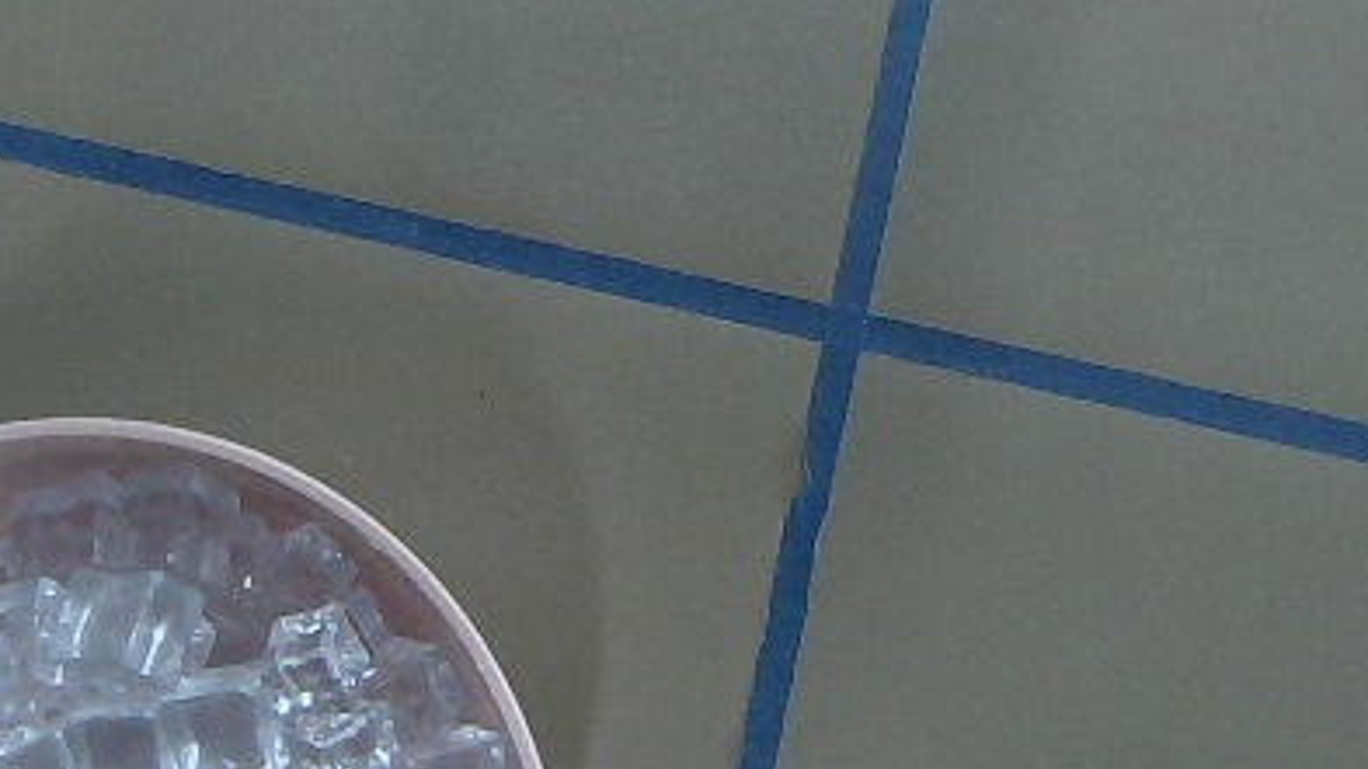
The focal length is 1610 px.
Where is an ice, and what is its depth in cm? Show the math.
Position in the image: (221, 728)
Opposite edges: (164, 742), (273, 720)
Span in pixels = √((273 − 164)² + (742 − 720)²) = 111 px
Actual span ≈ 2.4 cm
Depth = focal length × actual span ÷ span in pixels = 1610 × 2.4 ÷ 111 = 34.8 cm
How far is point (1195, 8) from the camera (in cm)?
43.8
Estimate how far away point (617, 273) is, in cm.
42.9
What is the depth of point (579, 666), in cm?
41.4
